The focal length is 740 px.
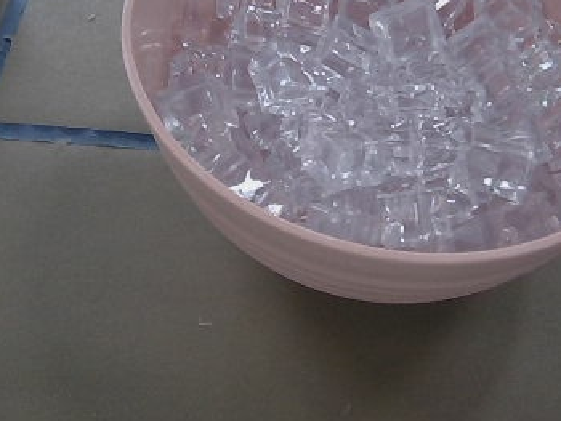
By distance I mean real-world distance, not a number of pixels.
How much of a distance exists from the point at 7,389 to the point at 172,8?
160 millimetres

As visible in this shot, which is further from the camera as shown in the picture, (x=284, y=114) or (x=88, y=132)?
(x=88, y=132)

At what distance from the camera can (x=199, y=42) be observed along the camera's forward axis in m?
0.304

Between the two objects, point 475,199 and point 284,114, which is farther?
point 284,114

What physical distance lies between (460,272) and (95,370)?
14.9cm

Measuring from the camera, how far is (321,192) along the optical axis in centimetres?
27.2

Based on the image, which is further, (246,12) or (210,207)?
(246,12)

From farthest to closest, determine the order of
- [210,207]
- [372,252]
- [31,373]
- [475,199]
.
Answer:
[31,373] → [475,199] → [210,207] → [372,252]

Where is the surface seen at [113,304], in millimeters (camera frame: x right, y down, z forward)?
(-68, 38, 308)

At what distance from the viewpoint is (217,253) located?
1.062 ft

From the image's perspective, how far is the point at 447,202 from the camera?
0.270m

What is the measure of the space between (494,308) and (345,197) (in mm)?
94

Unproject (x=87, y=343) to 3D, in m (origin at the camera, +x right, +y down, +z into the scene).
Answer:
(-0.076, 0.052, 0.299)

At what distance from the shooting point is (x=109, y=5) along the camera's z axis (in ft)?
1.323

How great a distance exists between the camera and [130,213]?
332 millimetres

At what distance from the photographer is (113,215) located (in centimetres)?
33.1

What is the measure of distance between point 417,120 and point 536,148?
0.046 meters

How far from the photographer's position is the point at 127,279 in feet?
1.033

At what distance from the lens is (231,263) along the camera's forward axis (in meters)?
0.321

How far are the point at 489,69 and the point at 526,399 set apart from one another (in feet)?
0.442

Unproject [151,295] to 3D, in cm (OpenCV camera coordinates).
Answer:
(-5.3, 3.5, 31.1)

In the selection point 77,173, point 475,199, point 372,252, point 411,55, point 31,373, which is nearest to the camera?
point 372,252

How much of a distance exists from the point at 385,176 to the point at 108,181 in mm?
134
